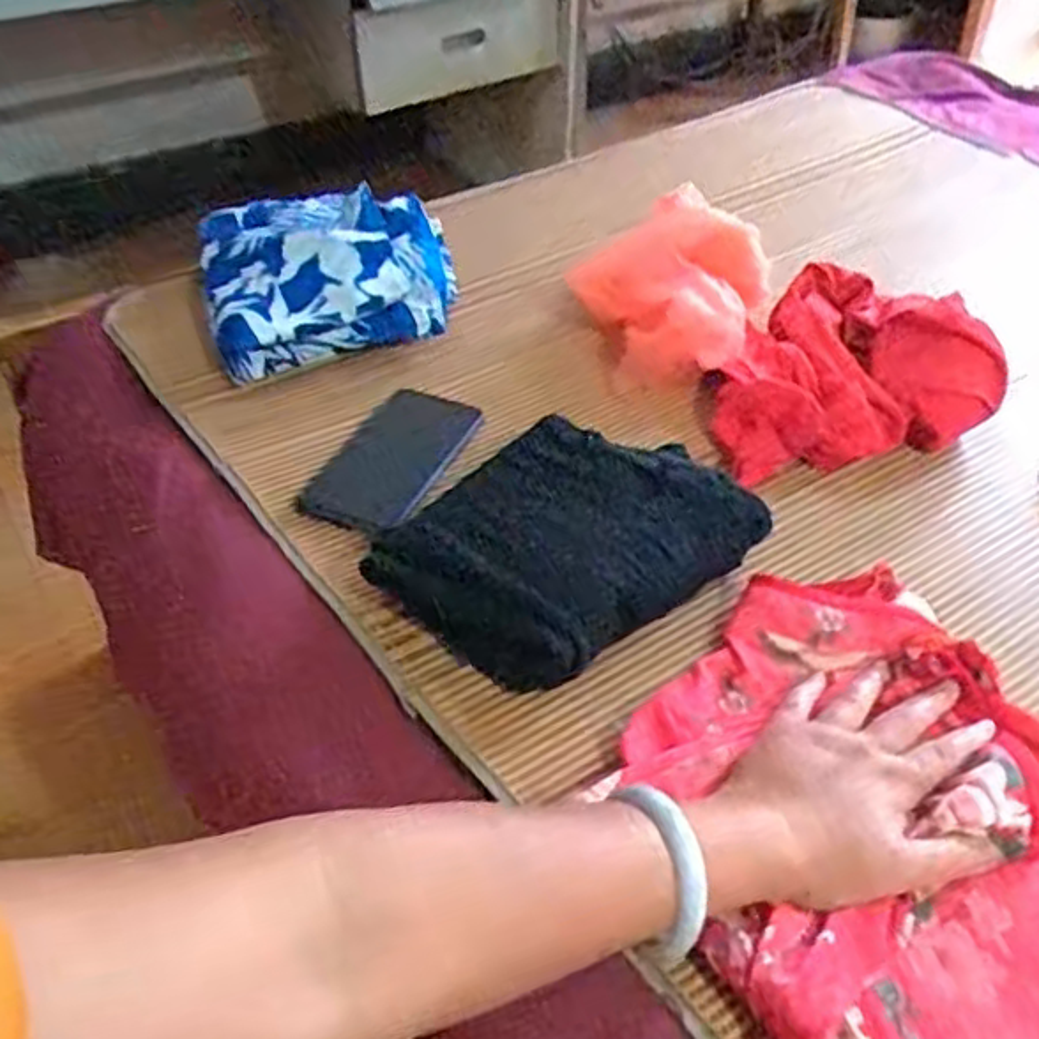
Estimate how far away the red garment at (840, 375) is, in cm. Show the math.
Edge pixels: (713, 380), (1008, 380)
Physical size: about 23.8 cm
Apparent size = 1008 - 713 = 295 px
Focal length: about 990 px
Distance = focal length * physical size / apparent size = 990 * 23.8 / 295 = 79.9 cm
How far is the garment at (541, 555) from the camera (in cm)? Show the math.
Edge pixels: (361, 573), (770, 514)
Physical size: about 27.4 cm
Apparent size = sqrt((770 - 361)^2 + (573 - 514)^2) = 413 px
Distance = focal length * physical size / apparent size = 990 * 27.4 / 413 = 65.7 cm
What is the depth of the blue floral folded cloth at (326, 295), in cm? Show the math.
Edge pixels: (204, 304), (445, 242)
Physical size: about 22.8 cm
Apparent size = sqrt((445 - 204)^2 + (304 - 242)^2) = 249 px
Distance = focal length * physical size / apparent size = 990 * 22.8 / 249 = 90.7 cm
